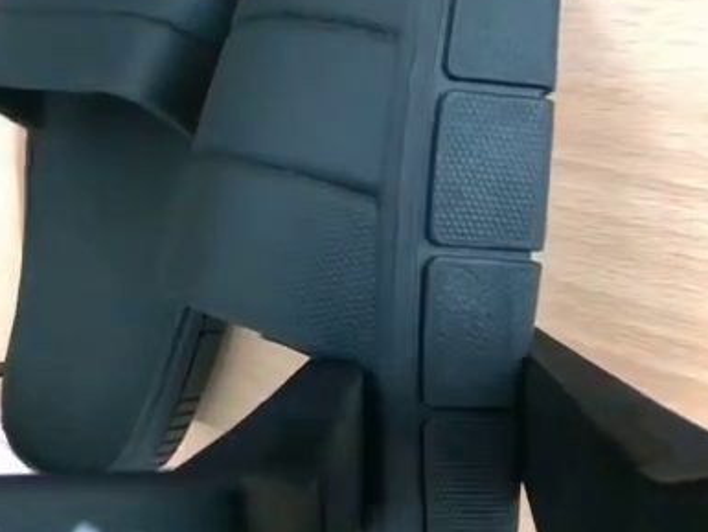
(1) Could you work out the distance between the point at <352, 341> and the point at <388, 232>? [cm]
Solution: 1.7 cm
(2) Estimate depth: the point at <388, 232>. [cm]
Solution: 9.1 cm
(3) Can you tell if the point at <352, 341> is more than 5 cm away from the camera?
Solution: yes
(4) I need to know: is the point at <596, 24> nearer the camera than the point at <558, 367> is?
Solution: no
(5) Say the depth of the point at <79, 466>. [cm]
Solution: 19.7 cm
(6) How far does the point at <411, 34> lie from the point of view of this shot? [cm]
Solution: 9.1 cm
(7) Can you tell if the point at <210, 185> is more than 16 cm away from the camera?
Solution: no
